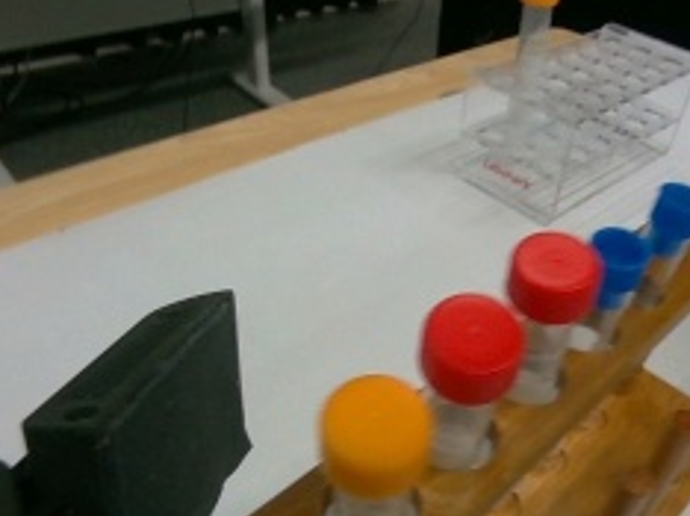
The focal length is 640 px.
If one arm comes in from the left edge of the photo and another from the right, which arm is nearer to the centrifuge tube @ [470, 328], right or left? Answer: right
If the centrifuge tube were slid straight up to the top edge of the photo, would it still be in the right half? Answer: yes
